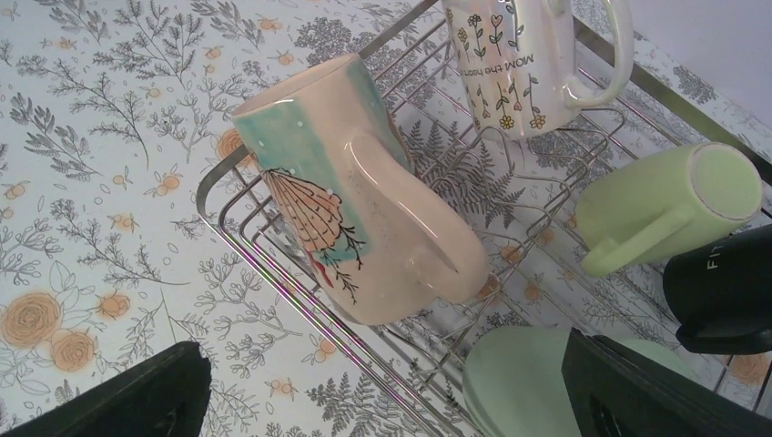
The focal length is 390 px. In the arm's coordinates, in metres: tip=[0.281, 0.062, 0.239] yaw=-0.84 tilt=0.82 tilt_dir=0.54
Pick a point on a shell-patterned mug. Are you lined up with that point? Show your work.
Shell-patterned mug: at (364, 200)
Where the gripper would land if lowered vertically: (341, 364)
Offset right in the image ≈ -0.001 m
Offset up in the image ≈ 0.077 m
Image right, in the arm's axes = (cos(yaw), sin(yaw)) = (cos(-0.84), sin(-0.84)) = (0.667, -0.745)
Image up, in the arm's axes = (-sin(yaw), cos(yaw)) = (0.745, 0.667)
Move = offset right * image right + offset up * image up = -0.001 * (0.667, -0.745) + 0.077 * (0.745, 0.667) = (0.057, 0.052) m
New position = tip + move = (0.281, 0.062) + (0.057, 0.052) = (0.338, 0.114) m
Length of the move = sqrt(0.057^2 + 0.052^2) = 0.077 m
Lined up (within 0.02 m)? 0.077 >= 0.02, so no
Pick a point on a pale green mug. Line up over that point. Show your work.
Pale green mug: at (665, 205)
Where the gripper would land if lowered vertically: (341, 364)
Offset right in the image ≈ 0.208 m
Offset up in the image ≈ 0.103 m
Image right, in the arm's axes = (cos(yaw), sin(yaw)) = (cos(-0.84), sin(-0.84)) = (0.667, -0.745)
Image up, in the arm's axes = (-sin(yaw), cos(yaw)) = (0.745, 0.667)
Move = offset right * image right + offset up * image up = 0.208 * (0.667, -0.745) + 0.103 * (0.745, 0.667) = (0.215, -0.086) m
New position = tip + move = (0.281, 0.062) + (0.215, -0.086) = (0.496, -0.024) m
Length of the move = sqrt(0.215^2 + (-0.086)^2) = 0.232 m
Lined up already (within 0.02 m)? 0.232 >= 0.02, so no
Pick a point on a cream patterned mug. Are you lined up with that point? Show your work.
Cream patterned mug: at (519, 63)
Where the gripper would land if lowered vertically: (341, 364)
Offset right in the image ≈ 0.107 m
Offset up in the image ≈ 0.198 m
Image right, in the arm's axes = (cos(yaw), sin(yaw)) = (cos(-0.84), sin(-0.84)) = (0.667, -0.745)
Image up, in the arm's axes = (-sin(yaw), cos(yaw)) = (0.745, 0.667)
Move = offset right * image right + offset up * image up = 0.107 * (0.667, -0.745) + 0.198 * (0.745, 0.667) = (0.219, 0.052) m
New position = tip + move = (0.281, 0.062) + (0.219, 0.052) = (0.500, 0.114) m
Length of the move = sqrt(0.219^2 + 0.052^2) = 0.225 m
Lined up (within 0.02 m)? 0.225 >= 0.02, so no
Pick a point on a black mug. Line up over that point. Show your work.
Black mug: at (724, 287)
Where the gripper would land if lowered vertically: (341, 364)
Offset right in the image ≈ 0.273 m
Offset up in the image ≈ 0.055 m
Image right, in the arm's axes = (cos(yaw), sin(yaw)) = (cos(-0.84), sin(-0.84)) = (0.667, -0.745)
Image up, in the arm's axes = (-sin(yaw), cos(yaw)) = (0.745, 0.667)
Move = offset right * image right + offset up * image up = 0.273 * (0.667, -0.745) + 0.055 * (0.745, 0.667) = (0.223, -0.167) m
New position = tip + move = (0.281, 0.062) + (0.223, -0.167) = (0.504, -0.105) m
Length of the move = sqrt(0.223^2 + (-0.167)^2) = 0.279 m
Lined up already (within 0.02 m)? 0.279 >= 0.02, so no
